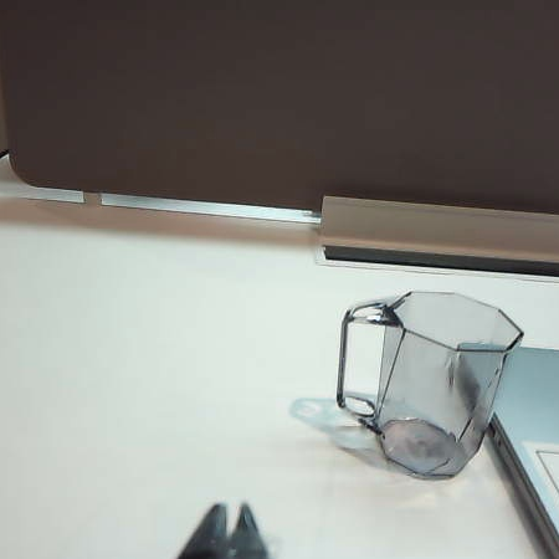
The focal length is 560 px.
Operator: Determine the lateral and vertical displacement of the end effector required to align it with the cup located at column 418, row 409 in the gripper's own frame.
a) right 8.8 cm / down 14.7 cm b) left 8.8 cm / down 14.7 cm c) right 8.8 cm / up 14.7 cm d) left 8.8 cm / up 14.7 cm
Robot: a) right 8.8 cm / down 14.7 cm
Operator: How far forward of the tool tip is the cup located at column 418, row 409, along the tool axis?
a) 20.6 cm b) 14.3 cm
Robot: a) 20.6 cm
